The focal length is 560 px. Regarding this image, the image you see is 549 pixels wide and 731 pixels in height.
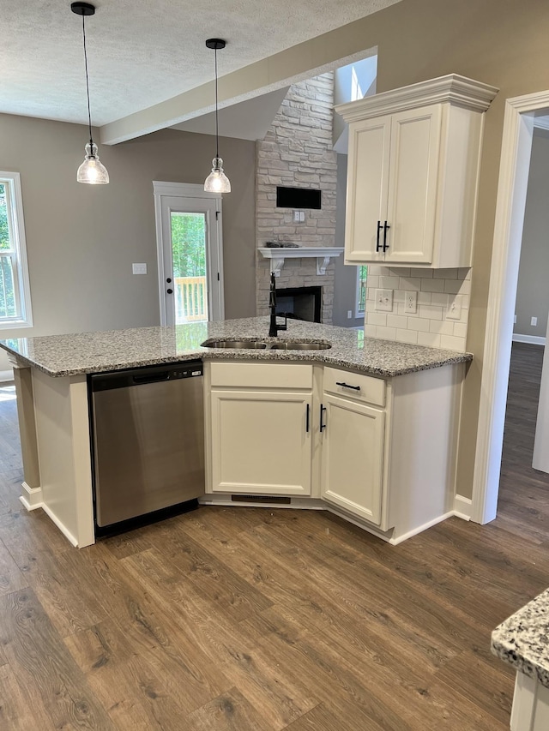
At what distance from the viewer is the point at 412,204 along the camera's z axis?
106 inches

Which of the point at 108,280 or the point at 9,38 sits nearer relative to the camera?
the point at 9,38

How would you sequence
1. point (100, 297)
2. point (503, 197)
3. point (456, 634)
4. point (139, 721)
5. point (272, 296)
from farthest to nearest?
point (100, 297) > point (272, 296) > point (503, 197) > point (456, 634) > point (139, 721)

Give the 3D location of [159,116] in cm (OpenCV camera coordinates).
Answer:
(-102, -221, 495)

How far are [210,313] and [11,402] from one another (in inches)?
99.6

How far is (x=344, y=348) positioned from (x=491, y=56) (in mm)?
1530

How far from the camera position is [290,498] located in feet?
10.1

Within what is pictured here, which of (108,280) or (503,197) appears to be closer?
(503,197)

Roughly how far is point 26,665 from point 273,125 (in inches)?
247

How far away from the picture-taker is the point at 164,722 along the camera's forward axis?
1.67m

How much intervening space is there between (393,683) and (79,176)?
9.16 ft

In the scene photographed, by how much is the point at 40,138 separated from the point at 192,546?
4.57 meters

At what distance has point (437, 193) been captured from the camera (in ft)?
8.51

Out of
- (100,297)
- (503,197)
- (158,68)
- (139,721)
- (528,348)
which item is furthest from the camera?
(528,348)

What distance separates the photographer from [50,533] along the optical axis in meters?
2.79

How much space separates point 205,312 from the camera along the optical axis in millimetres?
6688

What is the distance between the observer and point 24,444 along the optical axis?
304cm

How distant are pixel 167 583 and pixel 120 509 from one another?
516 millimetres

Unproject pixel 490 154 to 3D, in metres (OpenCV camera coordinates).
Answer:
(1.03, -1.00, 2.65)

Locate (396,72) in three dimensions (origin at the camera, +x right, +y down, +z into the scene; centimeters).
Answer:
(65, -155, 295)

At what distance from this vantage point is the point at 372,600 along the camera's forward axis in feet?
7.39

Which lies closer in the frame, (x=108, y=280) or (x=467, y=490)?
(x=467, y=490)

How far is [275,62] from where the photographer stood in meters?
3.66
